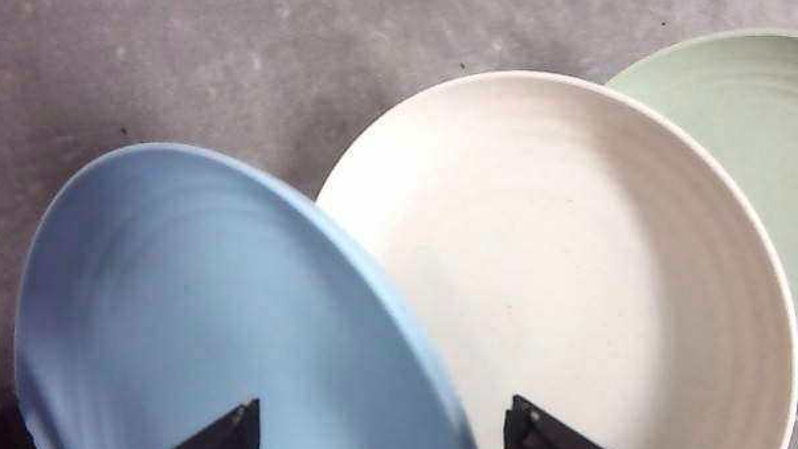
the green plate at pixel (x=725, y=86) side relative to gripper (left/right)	right
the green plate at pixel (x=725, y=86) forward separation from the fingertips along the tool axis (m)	0.22
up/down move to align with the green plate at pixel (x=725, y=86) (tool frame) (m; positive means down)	-0.06
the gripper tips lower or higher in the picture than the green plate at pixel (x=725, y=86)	lower
